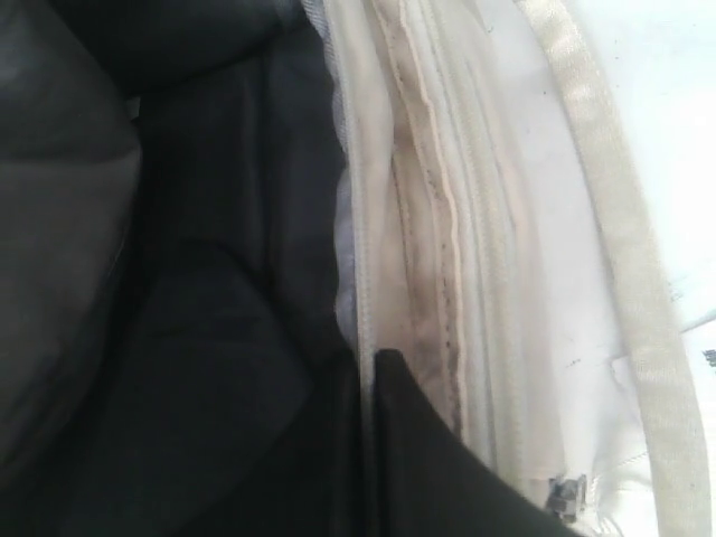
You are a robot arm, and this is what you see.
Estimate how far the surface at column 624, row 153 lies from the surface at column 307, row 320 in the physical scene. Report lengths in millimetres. ~159 mm.
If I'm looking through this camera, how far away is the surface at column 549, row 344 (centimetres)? ~23.1 cm.
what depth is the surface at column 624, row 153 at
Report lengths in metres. ~0.240 m.
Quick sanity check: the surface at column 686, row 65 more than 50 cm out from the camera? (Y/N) N.
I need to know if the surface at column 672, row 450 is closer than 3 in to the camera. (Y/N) N.
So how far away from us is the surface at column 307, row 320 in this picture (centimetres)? ~25.9 cm.
